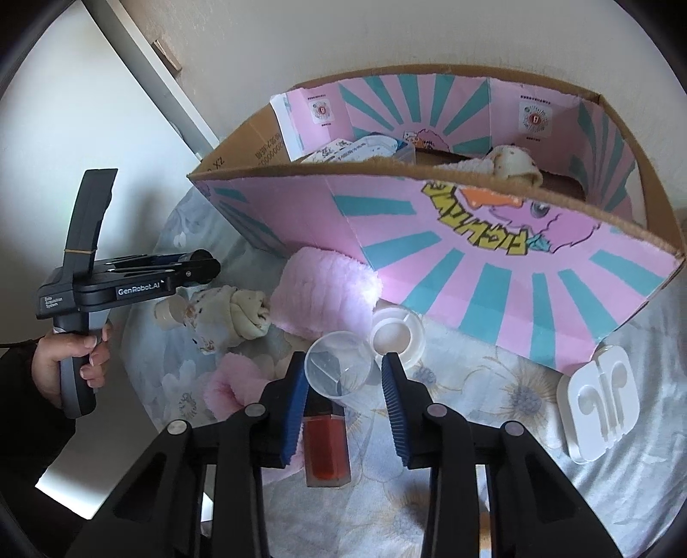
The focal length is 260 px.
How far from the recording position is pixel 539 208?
6.3 cm

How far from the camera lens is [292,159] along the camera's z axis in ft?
0.88

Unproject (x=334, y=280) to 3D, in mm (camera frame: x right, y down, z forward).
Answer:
(-6, -4, 148)

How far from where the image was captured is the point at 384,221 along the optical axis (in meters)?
0.11

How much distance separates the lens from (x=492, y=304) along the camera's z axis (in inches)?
4.53

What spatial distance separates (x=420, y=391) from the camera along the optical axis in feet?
0.29

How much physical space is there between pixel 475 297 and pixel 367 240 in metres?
0.06

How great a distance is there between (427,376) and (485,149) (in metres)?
0.20

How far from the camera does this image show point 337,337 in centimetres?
13.6

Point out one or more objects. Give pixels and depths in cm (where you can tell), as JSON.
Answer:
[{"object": "white earphone case", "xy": [601, 407]}, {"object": "white round lid", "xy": [396, 336], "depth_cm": 15.8}, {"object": "red lip-gloss tube", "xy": [327, 450], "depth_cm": 12.2}, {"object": "speckled white sock", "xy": [234, 317], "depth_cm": 17.3}, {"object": "clear plastic cup", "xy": [338, 365]}]

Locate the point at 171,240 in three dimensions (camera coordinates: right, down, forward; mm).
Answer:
(-258, -70, 329)

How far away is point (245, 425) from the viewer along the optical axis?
0.220 feet

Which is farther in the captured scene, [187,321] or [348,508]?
[187,321]

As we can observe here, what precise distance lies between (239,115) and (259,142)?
0.516ft

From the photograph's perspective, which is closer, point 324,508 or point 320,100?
point 324,508

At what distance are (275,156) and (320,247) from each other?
0.507 ft

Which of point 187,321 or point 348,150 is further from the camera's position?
point 348,150

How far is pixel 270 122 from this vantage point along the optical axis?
0.23 m
